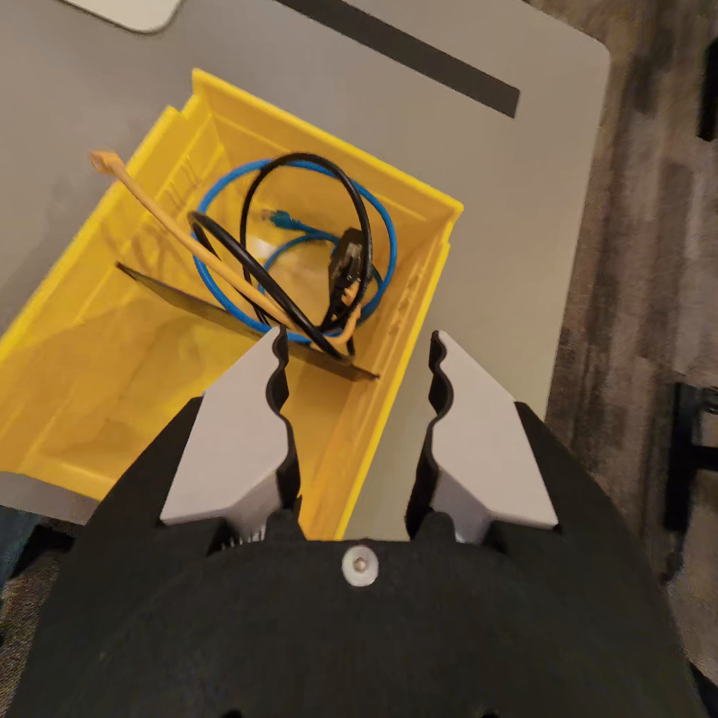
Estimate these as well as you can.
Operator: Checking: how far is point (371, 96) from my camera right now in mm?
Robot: Roughly 352 mm from the viewpoint.
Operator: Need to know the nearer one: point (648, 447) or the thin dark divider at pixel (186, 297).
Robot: It looks like the thin dark divider at pixel (186, 297) is nearer.
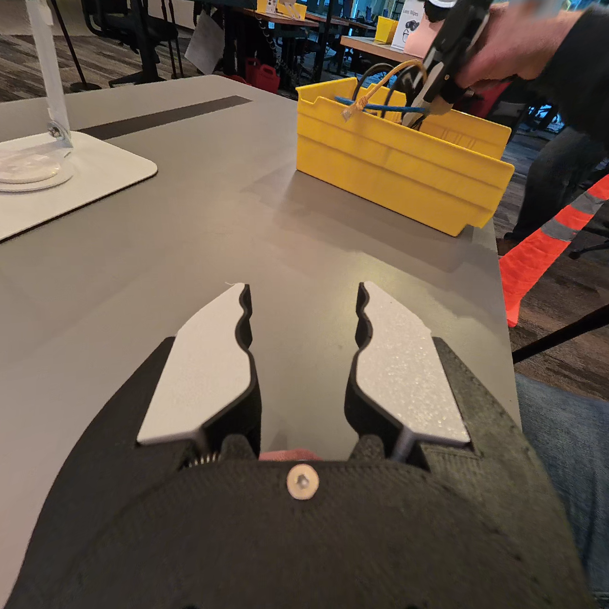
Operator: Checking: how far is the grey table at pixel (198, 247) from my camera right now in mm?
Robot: Roughly 260 mm from the viewpoint.
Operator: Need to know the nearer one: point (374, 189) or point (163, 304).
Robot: It looks like point (163, 304) is nearer.
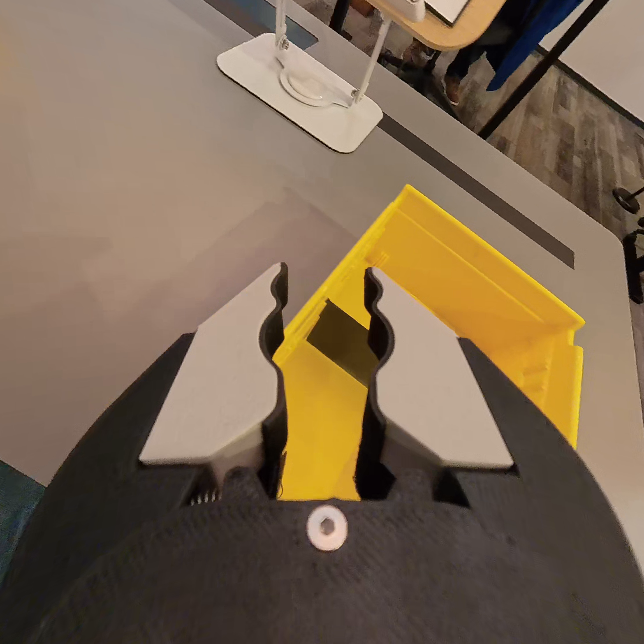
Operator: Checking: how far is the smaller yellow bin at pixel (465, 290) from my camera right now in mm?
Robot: Roughly 339 mm from the viewpoint.
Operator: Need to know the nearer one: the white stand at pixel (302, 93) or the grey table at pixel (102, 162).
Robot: It looks like the grey table is nearer.
